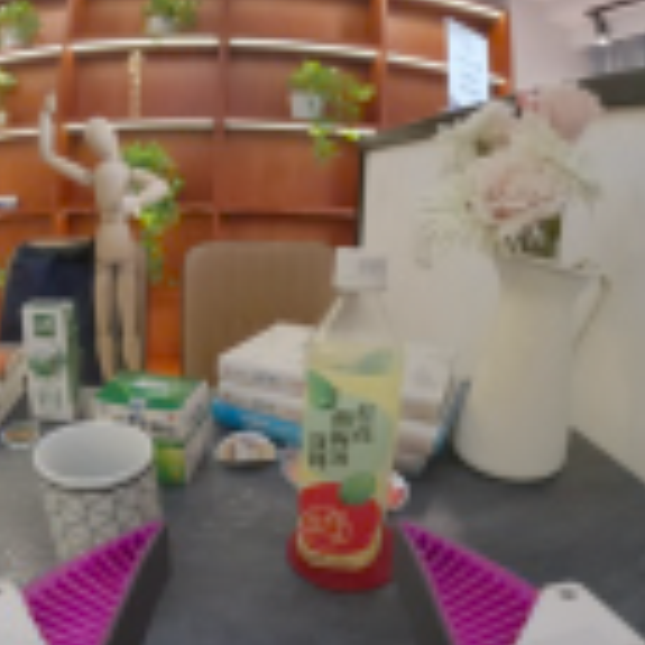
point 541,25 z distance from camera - 7.8 feet
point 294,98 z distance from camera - 7.2 feet
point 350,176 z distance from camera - 8.2 feet
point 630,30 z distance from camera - 6.5 feet
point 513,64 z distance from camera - 7.8 feet
